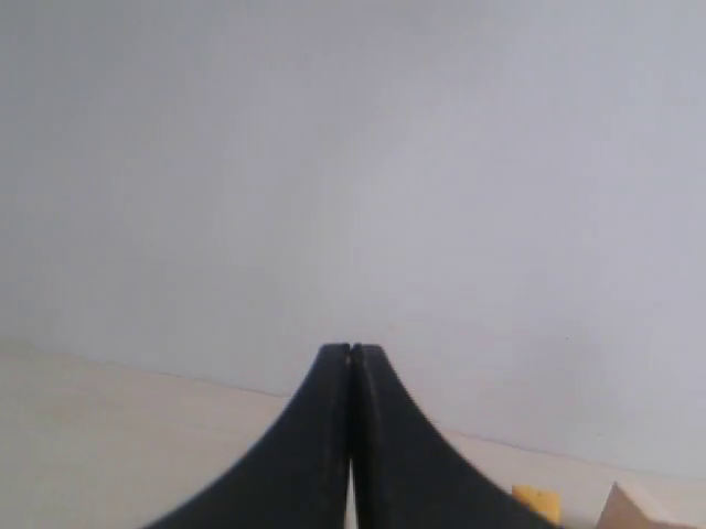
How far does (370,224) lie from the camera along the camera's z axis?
0.674 m

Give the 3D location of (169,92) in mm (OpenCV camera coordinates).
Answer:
(-208, -170, 626)

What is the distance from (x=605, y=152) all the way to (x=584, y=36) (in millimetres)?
139

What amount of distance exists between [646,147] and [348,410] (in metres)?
0.699

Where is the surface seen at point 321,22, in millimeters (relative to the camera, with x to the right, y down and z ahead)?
(-33, -245, 615)

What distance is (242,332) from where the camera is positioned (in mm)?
695

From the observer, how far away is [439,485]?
0.067 metres

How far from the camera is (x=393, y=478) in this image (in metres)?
0.069

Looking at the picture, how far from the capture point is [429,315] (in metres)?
0.707

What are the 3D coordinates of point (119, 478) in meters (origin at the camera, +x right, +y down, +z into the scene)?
(-0.207, 0.214, 0.492)

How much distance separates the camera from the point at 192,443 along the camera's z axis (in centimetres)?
56.9

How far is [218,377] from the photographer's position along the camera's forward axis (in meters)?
0.705

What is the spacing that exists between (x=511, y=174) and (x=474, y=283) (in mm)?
145

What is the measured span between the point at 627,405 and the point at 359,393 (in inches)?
30.85

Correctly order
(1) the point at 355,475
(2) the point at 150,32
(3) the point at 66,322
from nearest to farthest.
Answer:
1. (1) the point at 355,475
2. (2) the point at 150,32
3. (3) the point at 66,322

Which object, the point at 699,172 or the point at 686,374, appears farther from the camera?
the point at 686,374

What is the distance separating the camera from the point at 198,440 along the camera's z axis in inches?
22.74

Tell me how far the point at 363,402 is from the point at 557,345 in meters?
0.700

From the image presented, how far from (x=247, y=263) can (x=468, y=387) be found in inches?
13.27

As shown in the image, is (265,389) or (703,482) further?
(703,482)

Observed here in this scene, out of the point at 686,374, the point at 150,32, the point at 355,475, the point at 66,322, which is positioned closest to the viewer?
the point at 355,475

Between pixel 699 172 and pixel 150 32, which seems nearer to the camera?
pixel 150 32

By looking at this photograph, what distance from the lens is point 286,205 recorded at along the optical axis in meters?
0.663
